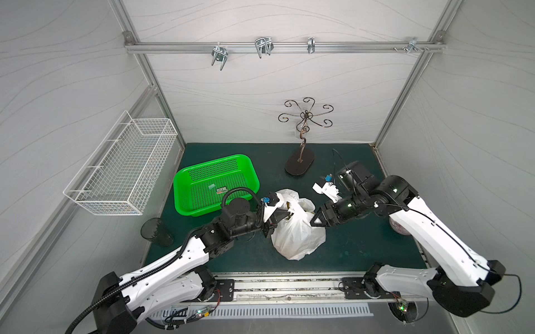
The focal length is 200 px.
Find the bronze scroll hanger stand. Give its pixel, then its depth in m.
(300, 161), 1.131 m
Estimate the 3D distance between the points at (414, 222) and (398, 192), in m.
0.065
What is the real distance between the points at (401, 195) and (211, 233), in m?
0.470
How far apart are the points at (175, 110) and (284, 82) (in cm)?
58.6
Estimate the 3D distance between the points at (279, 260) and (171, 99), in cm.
91.7
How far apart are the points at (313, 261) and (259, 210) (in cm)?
36.1
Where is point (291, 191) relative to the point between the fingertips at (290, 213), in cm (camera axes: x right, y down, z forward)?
0.7, -6.5, 5.4
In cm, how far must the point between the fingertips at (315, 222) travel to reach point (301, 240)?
9.0
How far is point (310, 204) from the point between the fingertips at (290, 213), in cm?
9.4
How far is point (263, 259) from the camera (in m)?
0.823
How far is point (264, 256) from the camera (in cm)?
83.3
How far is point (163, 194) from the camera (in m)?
1.037
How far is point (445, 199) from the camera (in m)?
0.784
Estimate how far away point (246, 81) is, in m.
0.960
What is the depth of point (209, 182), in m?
1.058
